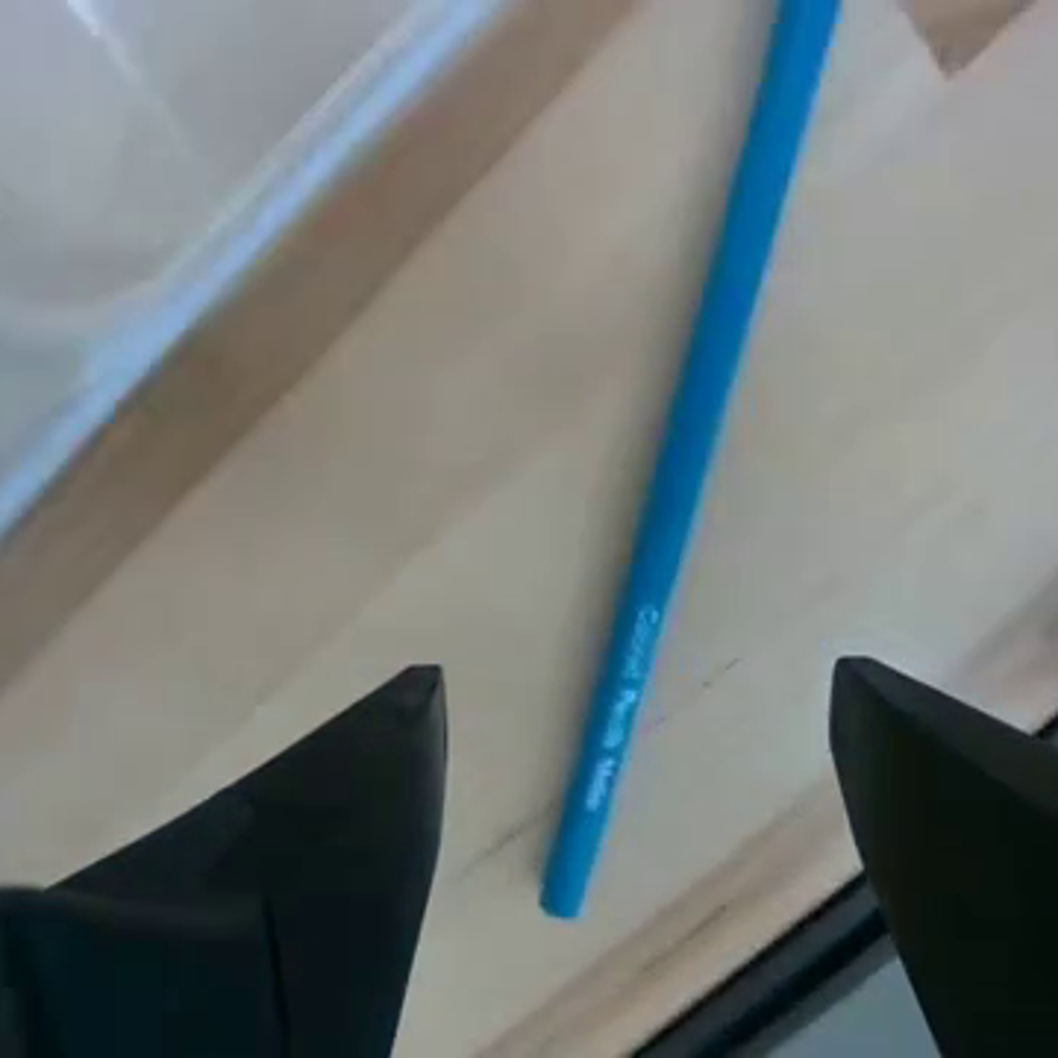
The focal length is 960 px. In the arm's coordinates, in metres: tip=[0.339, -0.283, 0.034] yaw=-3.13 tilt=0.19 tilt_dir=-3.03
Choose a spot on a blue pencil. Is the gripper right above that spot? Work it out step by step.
Blue pencil: at (789, 101)
Where the gripper would land: (570, 590)
Error right in the picture ≈ 0.027 m
Error up in the picture ≈ 0.067 m
Picture right, in the arm's axes = (cos(yaw), sin(yaw)) = (cos(-3.13), sin(-3.13)) = (-1.000, -0.012)
Picture up, in the arm's axes = (-sin(yaw), cos(yaw)) = (0.012, -1.000)
Move = error right × picture right + error up × picture up = 0.027 × (-1.000, -0.012) + 0.067 × (0.012, -1.000) = (-0.026, -0.067) m
Target = tip + move = (0.339, -0.283) + (-0.026, -0.067) = (0.313, -0.350) m
Length of the move = √((-0.026)² + (-0.067)²) = 0.072 m
Lined up (within 0.02 m)? 0.072 ≥ 0.02, so no
